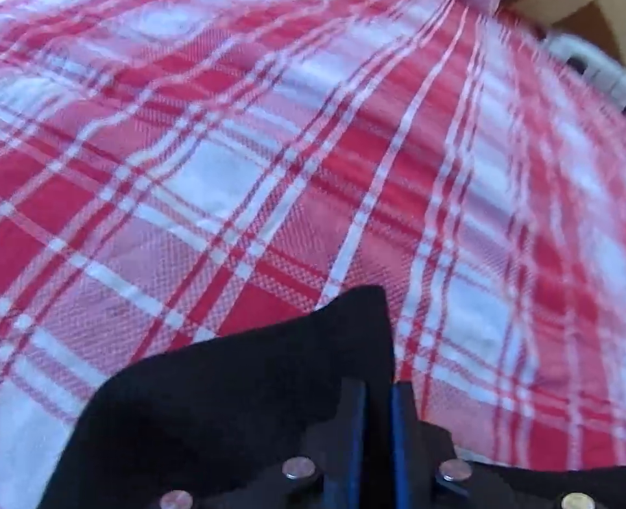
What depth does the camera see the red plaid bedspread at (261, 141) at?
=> About 232 millimeters.
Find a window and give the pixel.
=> Not found.
